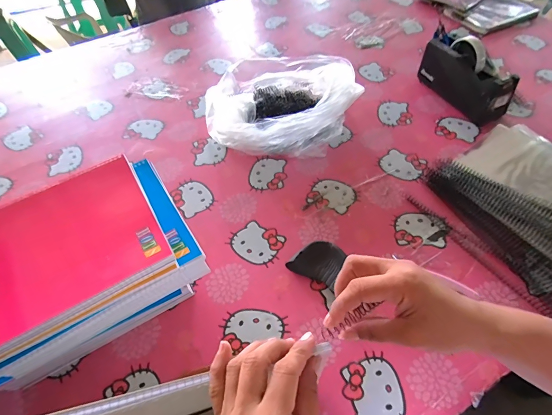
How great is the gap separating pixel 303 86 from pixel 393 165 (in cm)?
28.3

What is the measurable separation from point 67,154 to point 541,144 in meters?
0.96

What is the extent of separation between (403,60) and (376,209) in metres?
0.47

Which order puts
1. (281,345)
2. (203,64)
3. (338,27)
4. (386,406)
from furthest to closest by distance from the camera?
(338,27) > (203,64) > (386,406) > (281,345)

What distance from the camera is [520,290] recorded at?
489 mm

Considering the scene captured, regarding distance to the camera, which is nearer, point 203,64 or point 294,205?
point 294,205

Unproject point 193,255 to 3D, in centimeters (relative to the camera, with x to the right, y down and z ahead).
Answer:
(-10.5, 6.1, 42.4)

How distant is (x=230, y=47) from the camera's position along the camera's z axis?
940mm

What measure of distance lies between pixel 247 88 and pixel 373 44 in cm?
38.4

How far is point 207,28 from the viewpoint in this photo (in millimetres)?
1010

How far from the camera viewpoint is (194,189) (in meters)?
0.63

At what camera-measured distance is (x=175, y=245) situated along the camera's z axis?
429 millimetres

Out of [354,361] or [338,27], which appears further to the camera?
[338,27]

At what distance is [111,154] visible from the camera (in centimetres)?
69.7

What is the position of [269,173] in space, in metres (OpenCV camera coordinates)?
(-0.012, -0.065, 0.646)

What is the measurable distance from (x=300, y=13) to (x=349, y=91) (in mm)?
538

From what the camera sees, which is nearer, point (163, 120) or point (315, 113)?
point (315, 113)

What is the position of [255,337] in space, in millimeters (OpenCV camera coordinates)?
(-29, 184, 472)

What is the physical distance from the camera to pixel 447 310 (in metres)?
0.25

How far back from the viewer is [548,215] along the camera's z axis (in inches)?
21.65

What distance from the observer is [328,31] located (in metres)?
0.96

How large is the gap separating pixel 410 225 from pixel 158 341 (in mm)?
433

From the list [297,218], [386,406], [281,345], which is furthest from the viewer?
[297,218]
